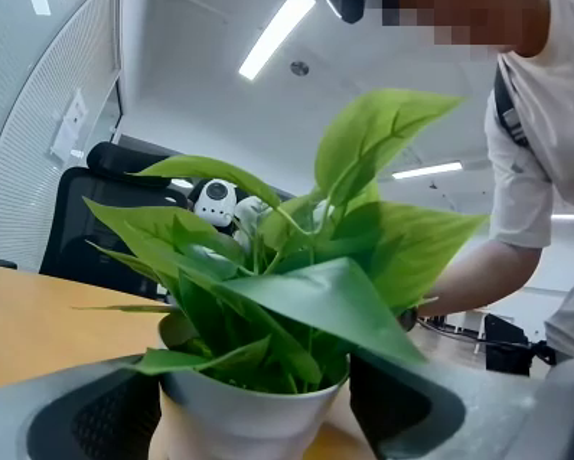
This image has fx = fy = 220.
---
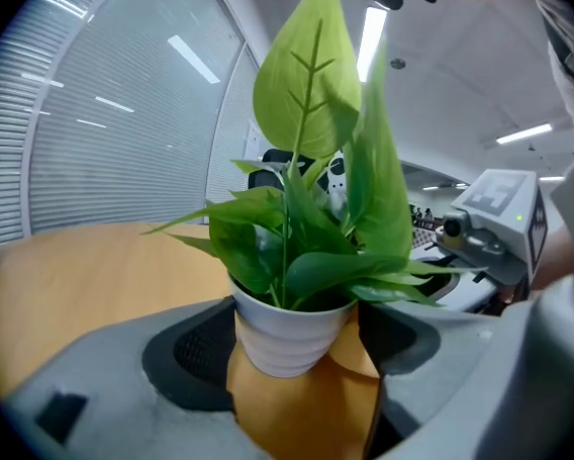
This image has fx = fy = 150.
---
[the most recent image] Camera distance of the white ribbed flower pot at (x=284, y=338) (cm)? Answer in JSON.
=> {"estimate_cm": 7.0}
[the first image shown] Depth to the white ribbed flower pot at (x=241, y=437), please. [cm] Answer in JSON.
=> {"estimate_cm": 7.3}
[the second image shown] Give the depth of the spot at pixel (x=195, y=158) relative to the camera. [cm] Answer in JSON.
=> {"estimate_cm": 96.5}
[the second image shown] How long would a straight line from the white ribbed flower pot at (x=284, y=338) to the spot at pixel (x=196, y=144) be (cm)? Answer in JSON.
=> {"estimate_cm": 127.4}
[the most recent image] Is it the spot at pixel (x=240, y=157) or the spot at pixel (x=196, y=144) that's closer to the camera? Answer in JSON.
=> {"estimate": "spot at pixel (x=196, y=144)"}
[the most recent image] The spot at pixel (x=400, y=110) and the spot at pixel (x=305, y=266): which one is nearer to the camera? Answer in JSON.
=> {"estimate": "spot at pixel (x=305, y=266)"}
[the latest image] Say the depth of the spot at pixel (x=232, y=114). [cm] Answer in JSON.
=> {"estimate_cm": 119.9}
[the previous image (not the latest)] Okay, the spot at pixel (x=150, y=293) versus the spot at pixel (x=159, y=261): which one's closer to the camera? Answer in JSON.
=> {"estimate": "spot at pixel (x=159, y=261)"}
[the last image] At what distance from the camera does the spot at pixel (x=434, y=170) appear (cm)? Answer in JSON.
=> {"estimate_cm": 244.0}
